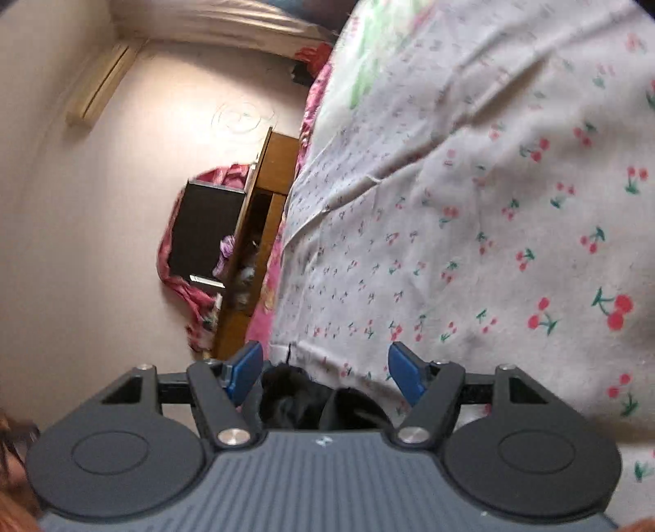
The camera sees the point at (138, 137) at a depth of 67.5 in.
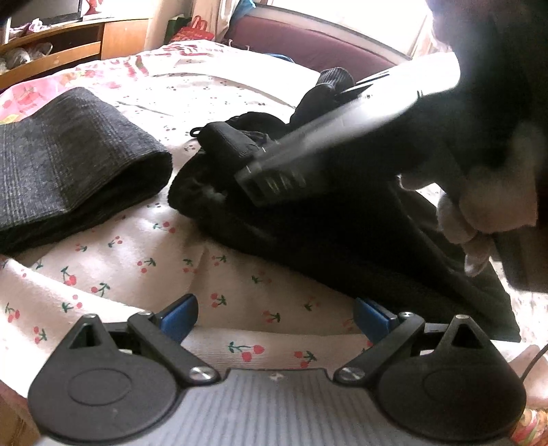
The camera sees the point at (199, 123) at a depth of 12.1 in.
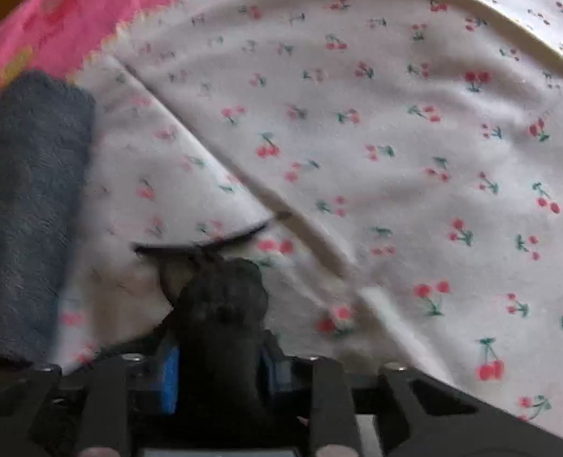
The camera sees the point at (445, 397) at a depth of 2.9 in.
